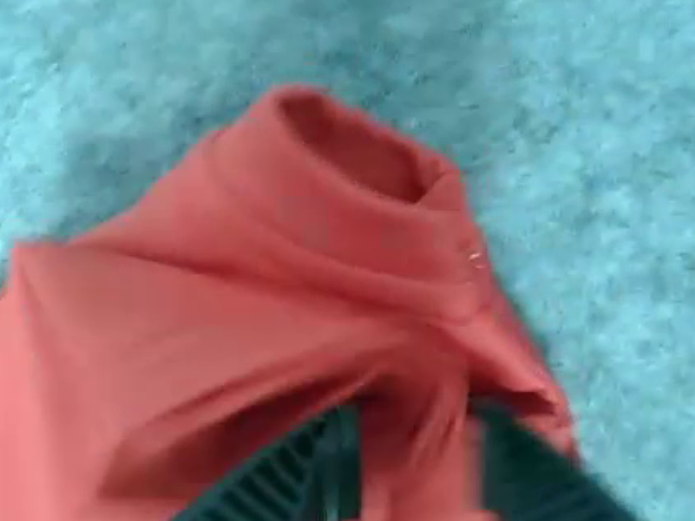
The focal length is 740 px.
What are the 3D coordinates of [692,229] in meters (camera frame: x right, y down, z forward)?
(0.087, -0.008, 0.182)

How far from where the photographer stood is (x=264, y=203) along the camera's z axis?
0.499 feet

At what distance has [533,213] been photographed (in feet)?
0.607

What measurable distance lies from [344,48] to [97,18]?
61 millimetres

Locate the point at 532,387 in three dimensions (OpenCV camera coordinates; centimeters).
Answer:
(4.2, 2.9, 16.5)

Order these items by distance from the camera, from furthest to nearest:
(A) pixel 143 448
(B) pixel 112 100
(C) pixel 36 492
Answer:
1. (B) pixel 112 100
2. (C) pixel 36 492
3. (A) pixel 143 448

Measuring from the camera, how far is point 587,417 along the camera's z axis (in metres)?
0.188

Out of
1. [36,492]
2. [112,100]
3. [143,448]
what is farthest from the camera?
[112,100]

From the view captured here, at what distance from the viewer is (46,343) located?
0.486 feet

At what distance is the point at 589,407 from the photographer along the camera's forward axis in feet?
0.617

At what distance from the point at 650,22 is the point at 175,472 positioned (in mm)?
151

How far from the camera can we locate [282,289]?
0.150 metres

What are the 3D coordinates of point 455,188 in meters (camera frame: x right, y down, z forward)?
(0.025, -0.017, 0.171)

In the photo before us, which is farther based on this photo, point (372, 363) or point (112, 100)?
point (112, 100)

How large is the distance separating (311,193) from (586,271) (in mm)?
78

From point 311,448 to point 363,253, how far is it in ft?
0.160

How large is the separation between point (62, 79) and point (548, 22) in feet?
0.395

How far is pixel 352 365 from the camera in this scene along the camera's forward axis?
152 millimetres

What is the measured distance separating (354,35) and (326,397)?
3.55 inches

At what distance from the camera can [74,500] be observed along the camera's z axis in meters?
0.161

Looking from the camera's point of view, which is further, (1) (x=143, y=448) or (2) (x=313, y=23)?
(2) (x=313, y=23)

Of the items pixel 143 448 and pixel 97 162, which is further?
pixel 97 162

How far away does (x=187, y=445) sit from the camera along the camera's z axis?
5.84 inches
